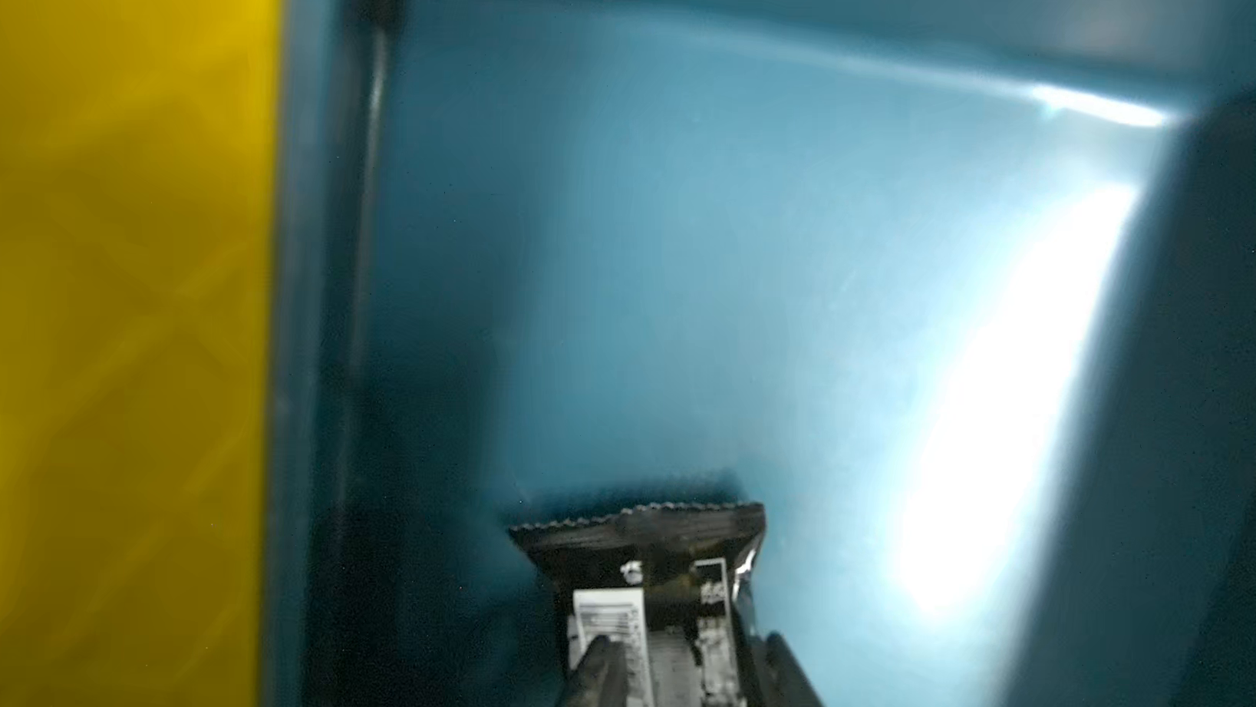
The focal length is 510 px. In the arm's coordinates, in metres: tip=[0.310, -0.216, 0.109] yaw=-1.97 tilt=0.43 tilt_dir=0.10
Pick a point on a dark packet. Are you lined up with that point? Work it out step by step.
Dark packet: at (651, 567)
Going straight down, the gripper lands at: (685, 649)
Error right in the picture ≈ -0.009 m
Error up in the picture ≈ 0.011 m
Picture right, in the arm's axes = (cos(yaw), sin(yaw)) = (cos(-1.97), sin(-1.97)) = (-0.389, -0.921)
Picture up, in the arm's axes = (-sin(yaw), cos(yaw)) = (0.921, -0.389)
Move = error right × picture right + error up × picture up = -0.009 × (-0.389, -0.921) + 0.011 × (0.921, -0.389) = (0.014, 0.004) m
Goal = tip + move = (0.310, -0.216) + (0.014, 0.004) = (0.324, -0.212) m
Length of the move = √(0.014² + 0.004²) = 0.015 m
Lined up (within 0.02 m)? 0.015 < 0.02, so yes
